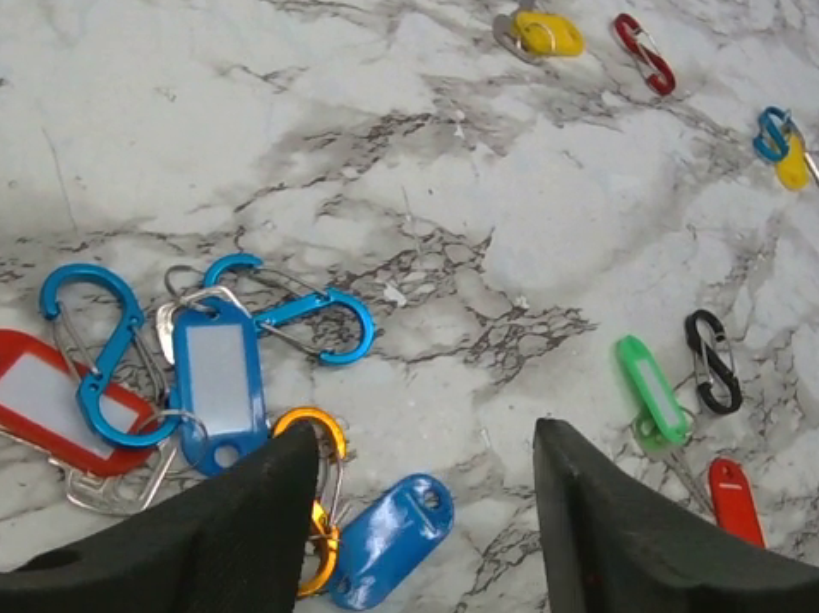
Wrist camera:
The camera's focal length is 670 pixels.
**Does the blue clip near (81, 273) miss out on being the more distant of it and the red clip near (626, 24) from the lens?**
Yes

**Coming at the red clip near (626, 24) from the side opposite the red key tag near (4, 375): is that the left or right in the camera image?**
Right

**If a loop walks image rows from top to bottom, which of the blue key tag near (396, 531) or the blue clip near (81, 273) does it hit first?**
The blue clip

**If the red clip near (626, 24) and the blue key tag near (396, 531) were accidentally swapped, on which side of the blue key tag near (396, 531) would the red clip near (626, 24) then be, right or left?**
Left

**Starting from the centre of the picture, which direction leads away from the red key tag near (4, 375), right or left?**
Right

